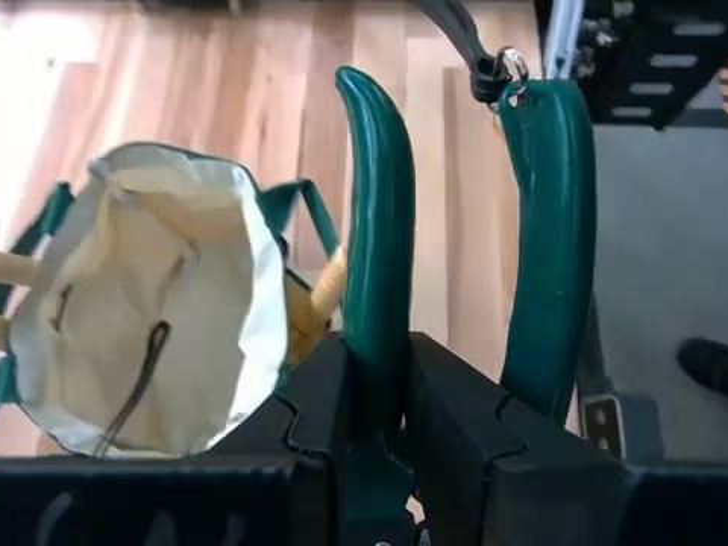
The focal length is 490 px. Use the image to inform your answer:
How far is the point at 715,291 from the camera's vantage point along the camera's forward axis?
1.348m

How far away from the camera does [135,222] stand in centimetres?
32.5

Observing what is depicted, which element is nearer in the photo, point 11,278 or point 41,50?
point 11,278

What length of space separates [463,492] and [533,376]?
1.14 inches

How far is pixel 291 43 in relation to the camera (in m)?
0.504

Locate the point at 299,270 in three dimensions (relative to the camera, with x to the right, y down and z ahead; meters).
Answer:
(-0.055, -0.002, 0.412)

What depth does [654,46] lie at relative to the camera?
0.571 m

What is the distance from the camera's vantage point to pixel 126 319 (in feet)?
1.116

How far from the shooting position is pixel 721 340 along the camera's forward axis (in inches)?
51.03

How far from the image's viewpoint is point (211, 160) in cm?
27.6

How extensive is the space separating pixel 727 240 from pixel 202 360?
5.005ft

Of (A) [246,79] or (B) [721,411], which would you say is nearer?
(A) [246,79]

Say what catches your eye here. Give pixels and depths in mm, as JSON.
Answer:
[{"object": "green-handled pruners", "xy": [379, 258], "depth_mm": 91}]

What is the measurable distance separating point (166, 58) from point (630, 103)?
56.7cm

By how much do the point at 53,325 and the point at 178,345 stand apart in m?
0.119

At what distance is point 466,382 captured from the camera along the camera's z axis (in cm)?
8.0

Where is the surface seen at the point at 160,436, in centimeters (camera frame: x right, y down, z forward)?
(-15.1, 12.1, 35.0)

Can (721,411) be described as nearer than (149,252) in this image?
No
